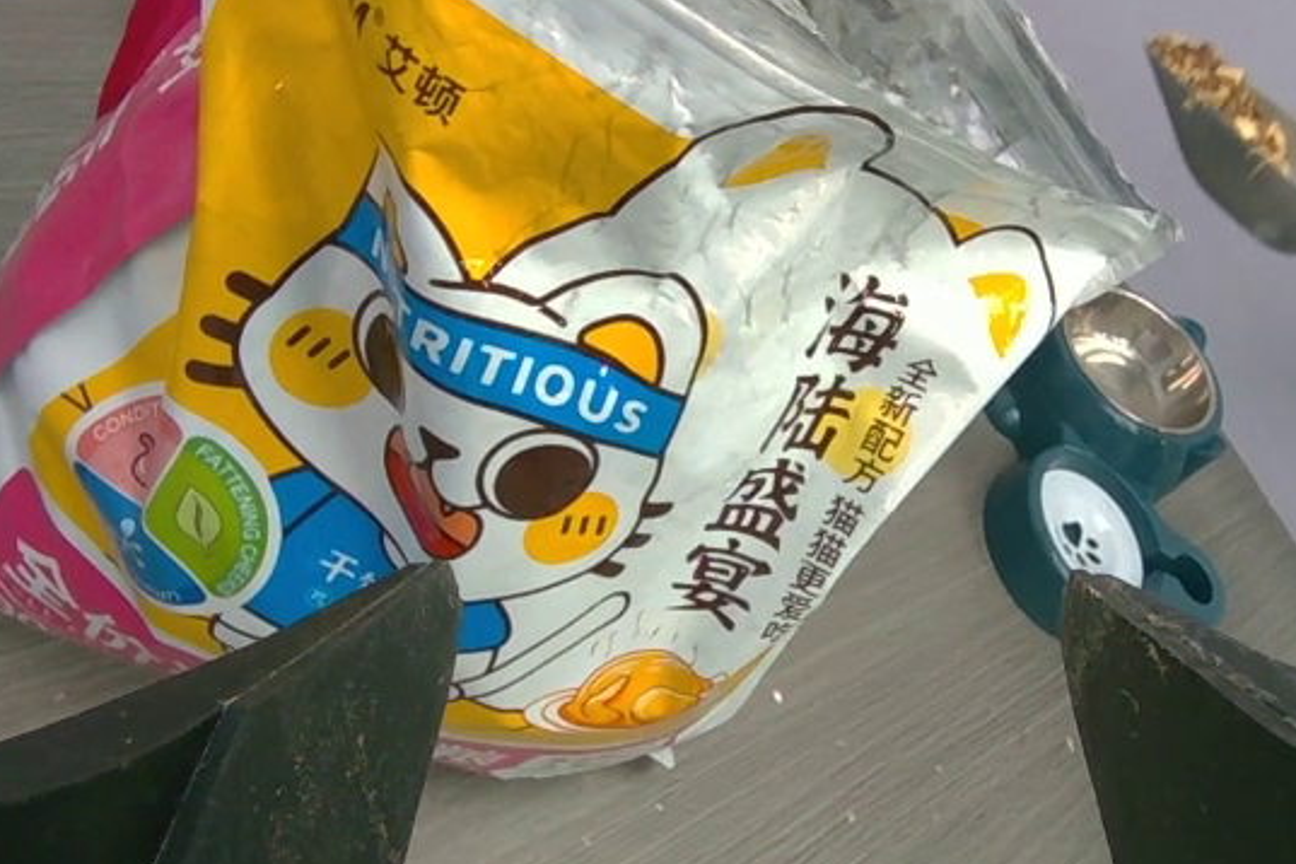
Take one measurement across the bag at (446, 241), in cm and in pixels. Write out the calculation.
Real size ≈ 24.3 cm
Edges: (113, 73), (916, 480)
Size in pixels = √((916 - 113)² + (480 - 73)²) = 900 px
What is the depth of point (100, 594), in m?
0.272
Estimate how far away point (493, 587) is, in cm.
24.3
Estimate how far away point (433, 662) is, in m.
0.139
